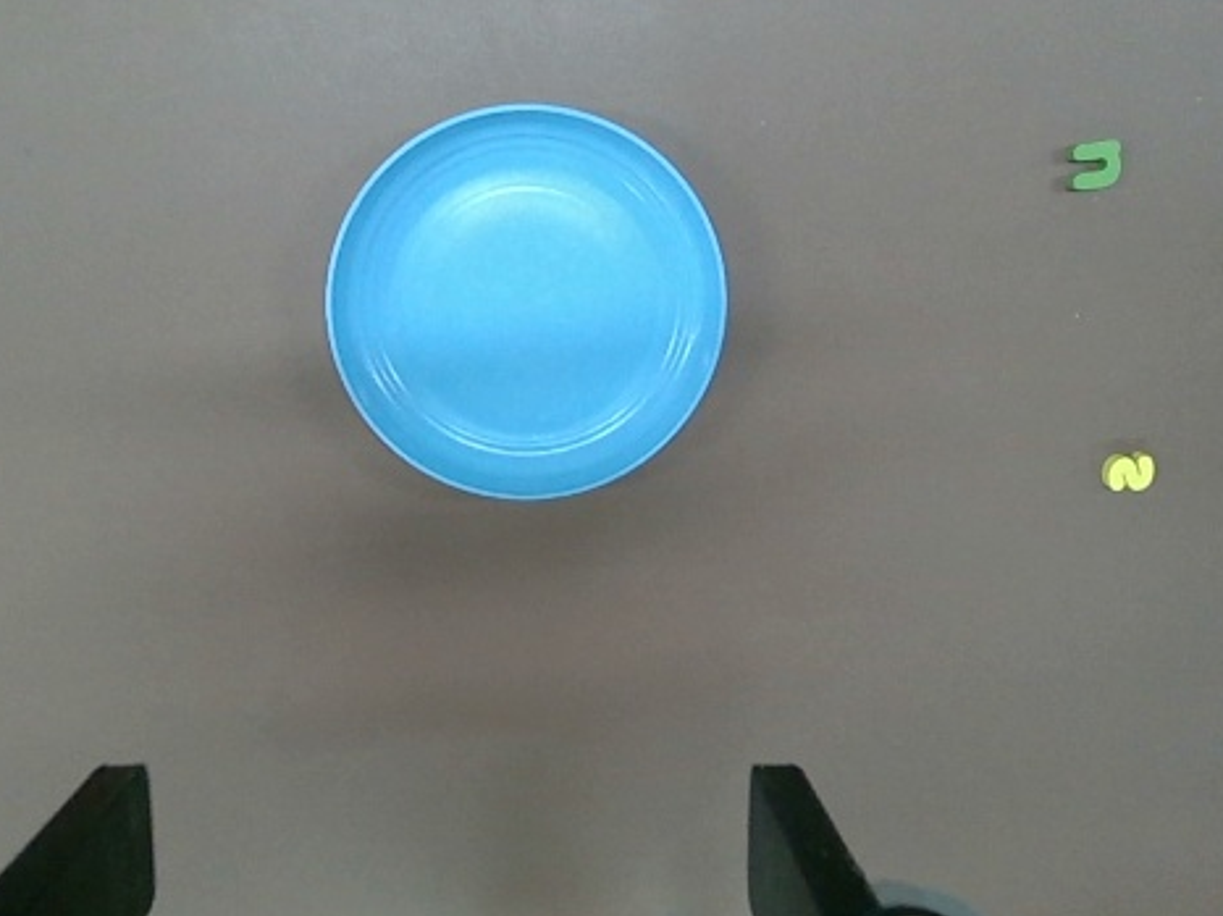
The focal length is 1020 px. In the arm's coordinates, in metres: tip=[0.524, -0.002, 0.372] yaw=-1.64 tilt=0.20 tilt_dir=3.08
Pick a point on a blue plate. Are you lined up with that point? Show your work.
Blue plate: pixel (523, 303)
Going straight down, the gripper lands at: (495, 318)
Offset right in the image: about 0.014 m
Offset up in the image: about 0.008 m
Image right, in the arm's axes = (cos(yaw), sin(yaw)) = (cos(-1.64), sin(-1.64)) = (-0.069, -0.998)
Image up, in the arm's axes = (-sin(yaw), cos(yaw)) = (0.998, -0.069)
Move = offset right * image right + offset up * image up = 0.014 * (-0.069, -0.998) + 0.008 * (0.998, -0.069) = (0.007, -0.015) m
Goal = tip + move = (0.524, -0.002) + (0.007, -0.015) = (0.531, -0.017) m
Distance to move = sqrt(0.007^2 + (-0.015)^2) = 0.017 m
Lined up (within 0.02 m)? 0.017 < 0.02, so yes
